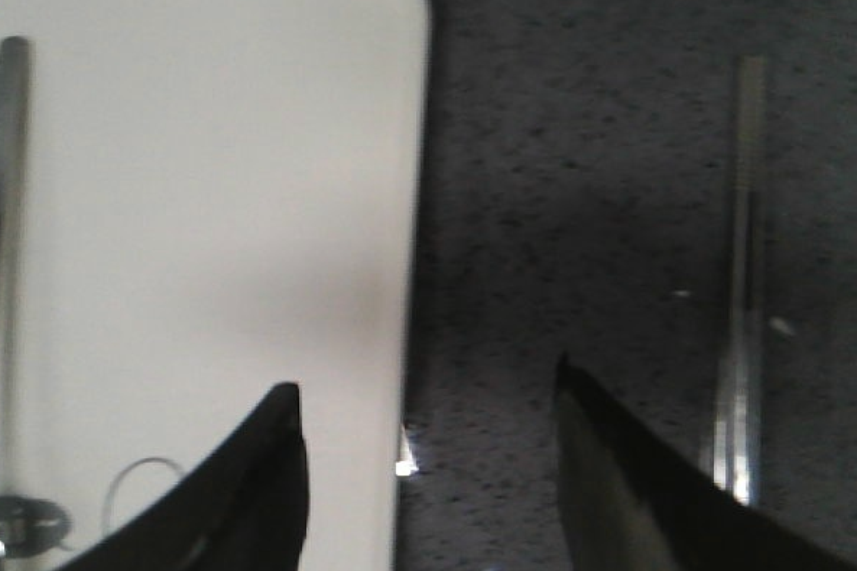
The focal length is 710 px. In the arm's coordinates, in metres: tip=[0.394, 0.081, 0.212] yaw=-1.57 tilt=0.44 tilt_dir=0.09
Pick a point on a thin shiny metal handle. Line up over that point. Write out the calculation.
Thin shiny metal handle: pixel (10, 73)
Going straight down, the gripper lands at: (445, 365)
Gap right in the image ≈ -0.129 m
Gap up in the image ≈ 0.091 m
Image right, in the arm's axes = (cos(yaw), sin(yaw)) = (cos(-1.57), sin(-1.57)) = (0.001, -1.000)
Image up, in the arm's axes = (-sin(yaw), cos(yaw)) = (1.000, 0.001)
Move = gap right * image right + gap up * image up = -0.129 * (0.001, -1.000) + 0.091 * (1.000, 0.001) = (0.091, 0.129) m
Goal = tip + move = (0.394, 0.081) + (0.091, 0.129) = (0.485, 0.210) m
Length of the move = sqrt(0.091^2 + 0.129^2) = 0.158 m
Lined up before moving (within 0.02 m)? 0.158 >= 0.02, so no
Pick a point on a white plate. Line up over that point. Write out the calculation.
White plate: pixel (233, 55)
Going straight down, the gripper lands at: (445, 365)
Gap right in the image ≈ -0.062 m
Gap up in the image ≈ 0.095 m
Image right, in the arm's axes = (cos(yaw), sin(yaw)) = (cos(-1.57), sin(-1.57)) = (0.001, -1.000)
Image up, in the arm's axes = (-sin(yaw), cos(yaw)) = (1.000, 0.001)
Move = gap right * image right + gap up * image up = -0.062 * (0.001, -1.000) + 0.095 * (1.000, 0.001) = (0.095, 0.062) m
Goal = tip + move = (0.394, 0.081) + (0.095, 0.062) = (0.489, 0.143) m
Length of the move = sqrt(0.095^2 + 0.062^2) = 0.113 m
Lined up before moving (within 0.02 m)? 0.113 >= 0.02, so no
